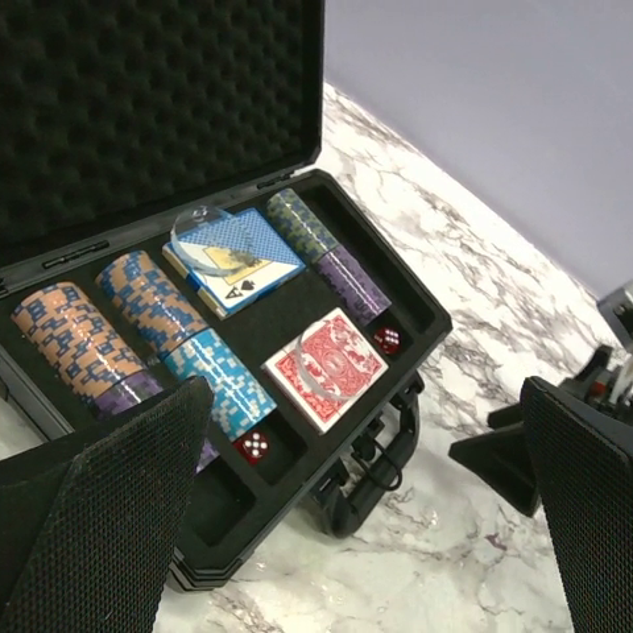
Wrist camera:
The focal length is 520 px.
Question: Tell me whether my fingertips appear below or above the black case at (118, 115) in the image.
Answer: In the image, the fingertips are below the black case at (118, 115).

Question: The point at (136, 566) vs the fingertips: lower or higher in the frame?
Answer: The point at (136, 566) is lower in the frame.

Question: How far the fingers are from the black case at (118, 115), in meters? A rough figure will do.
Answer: Distance is 0.30 m.

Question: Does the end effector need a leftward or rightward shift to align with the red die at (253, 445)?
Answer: The red die at (253, 445)? left.

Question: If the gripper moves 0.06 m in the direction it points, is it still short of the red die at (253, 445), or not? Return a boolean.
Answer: true

